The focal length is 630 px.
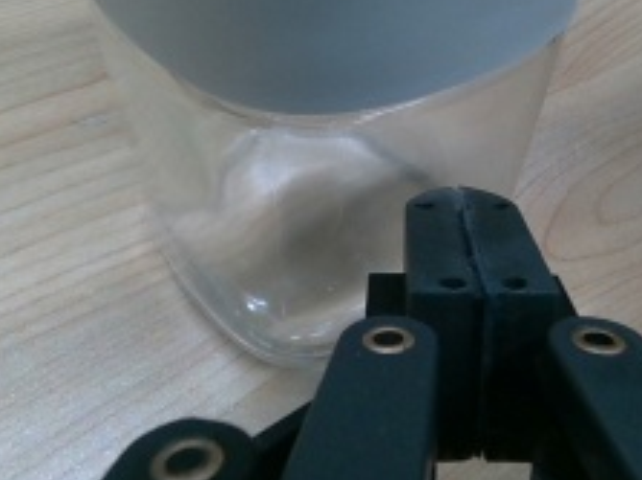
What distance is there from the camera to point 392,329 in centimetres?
7.7

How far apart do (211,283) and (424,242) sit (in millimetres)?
125

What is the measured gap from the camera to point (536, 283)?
0.082 metres

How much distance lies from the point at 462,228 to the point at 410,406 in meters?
0.052

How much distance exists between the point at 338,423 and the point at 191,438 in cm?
1.4

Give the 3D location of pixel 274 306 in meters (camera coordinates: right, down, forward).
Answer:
(-0.014, 0.021, 0.201)

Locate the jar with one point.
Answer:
(335, 136)

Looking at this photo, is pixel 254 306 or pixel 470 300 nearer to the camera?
pixel 470 300

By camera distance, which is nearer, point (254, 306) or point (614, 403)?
point (614, 403)

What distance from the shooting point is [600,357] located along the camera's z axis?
2.71 inches

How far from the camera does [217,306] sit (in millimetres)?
207

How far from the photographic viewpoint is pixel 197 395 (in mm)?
186

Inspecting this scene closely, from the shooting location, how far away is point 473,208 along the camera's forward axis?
0.395ft

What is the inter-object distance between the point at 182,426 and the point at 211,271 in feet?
0.490

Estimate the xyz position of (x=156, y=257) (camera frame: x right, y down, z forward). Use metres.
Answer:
(-0.054, 0.006, 0.219)

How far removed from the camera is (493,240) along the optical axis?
9.7 cm

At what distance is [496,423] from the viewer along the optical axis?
0.084 m
